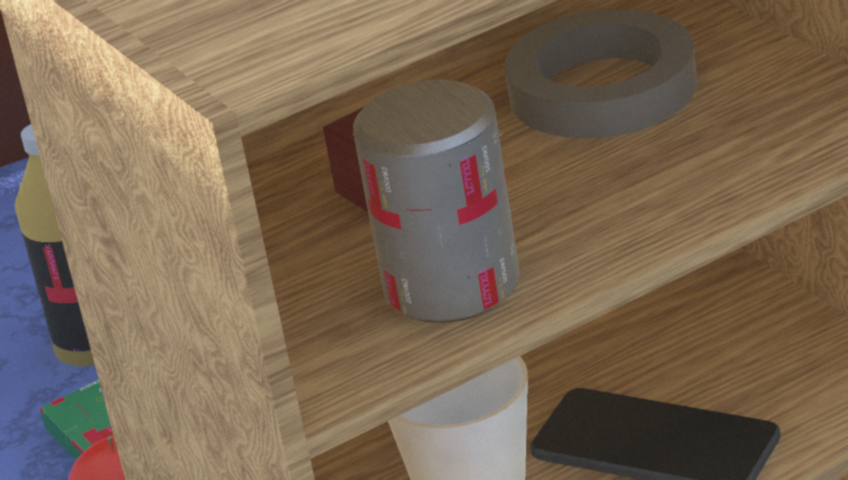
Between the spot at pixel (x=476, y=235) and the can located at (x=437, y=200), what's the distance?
Measured point to point, the spot at pixel (x=476, y=235) and the can located at (x=437, y=200) are 0.03 m apart.
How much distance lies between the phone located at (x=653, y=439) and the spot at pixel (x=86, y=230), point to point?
As the crow flies, the phone located at (x=653, y=439) to the spot at pixel (x=86, y=230) is 0.37 m.
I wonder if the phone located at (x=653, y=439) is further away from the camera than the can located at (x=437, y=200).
Yes
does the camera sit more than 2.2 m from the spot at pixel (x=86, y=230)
No
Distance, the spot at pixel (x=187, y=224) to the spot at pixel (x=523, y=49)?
The vector from the spot at pixel (x=187, y=224) to the spot at pixel (x=523, y=49) has a length of 0.34 m.
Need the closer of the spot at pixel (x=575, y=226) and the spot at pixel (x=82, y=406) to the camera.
Measured from the camera, the closer of the spot at pixel (x=575, y=226) and the spot at pixel (x=82, y=406) is the spot at pixel (x=575, y=226).
